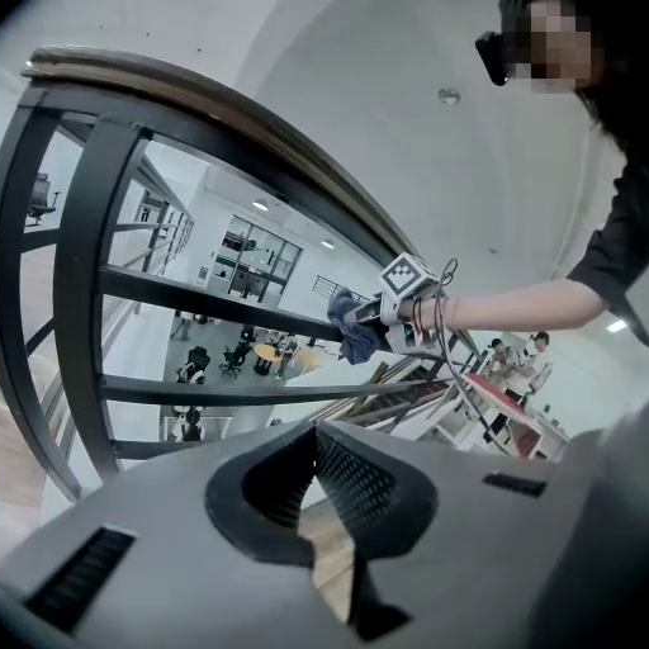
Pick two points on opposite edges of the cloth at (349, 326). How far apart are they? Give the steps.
Actual span ≈ 15.0 cm
Opposite edges: (332, 296), (368, 359)
Span in pixels = √((368 - 332)² + (359 - 296)²) = 73 px
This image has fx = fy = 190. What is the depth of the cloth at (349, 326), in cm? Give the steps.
Distance = focal length · actual span / span in pixels = 190 · 15.0 / 73 = 39.0 cm
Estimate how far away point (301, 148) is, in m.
0.203
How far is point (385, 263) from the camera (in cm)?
40.0
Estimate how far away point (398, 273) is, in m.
0.298
